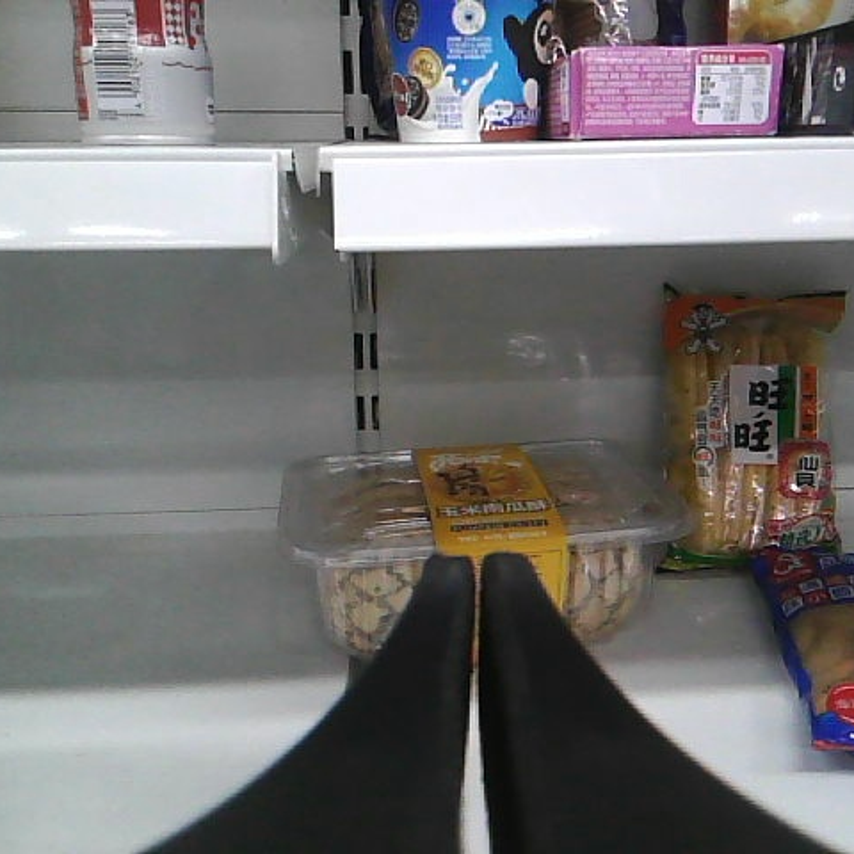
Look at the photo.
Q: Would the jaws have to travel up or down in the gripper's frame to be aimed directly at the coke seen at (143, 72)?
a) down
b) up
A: b)
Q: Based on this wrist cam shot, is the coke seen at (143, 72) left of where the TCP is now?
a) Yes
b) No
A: a)
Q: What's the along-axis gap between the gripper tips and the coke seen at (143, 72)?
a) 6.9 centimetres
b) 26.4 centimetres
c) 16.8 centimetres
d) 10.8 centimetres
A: b)
